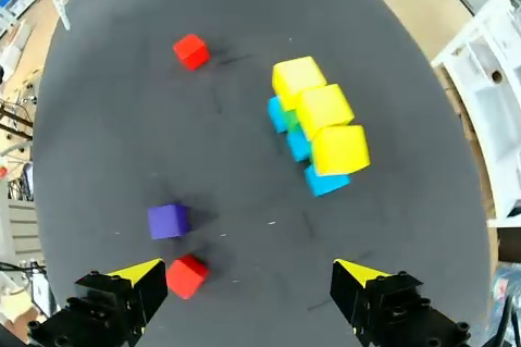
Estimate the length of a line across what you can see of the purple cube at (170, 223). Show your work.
Physical size ≈ 3.1 cm
Edges: (167, 203), (172, 237)
Size in the image = sqrt((172 - 167)^2 + (237 - 203)^2) = 34 px
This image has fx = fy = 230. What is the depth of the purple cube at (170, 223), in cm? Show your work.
Depth = focal length * physical size / size in the image = 230 * 3.1 / 34 = 21.0 cm
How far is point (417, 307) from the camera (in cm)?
5.5
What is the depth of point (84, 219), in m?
0.233
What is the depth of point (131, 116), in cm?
24.9
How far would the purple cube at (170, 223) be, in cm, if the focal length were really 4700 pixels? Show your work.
Depth = focal length * physical size / size in the image = 4700 * 3.1 / 34 = 428.5 cm
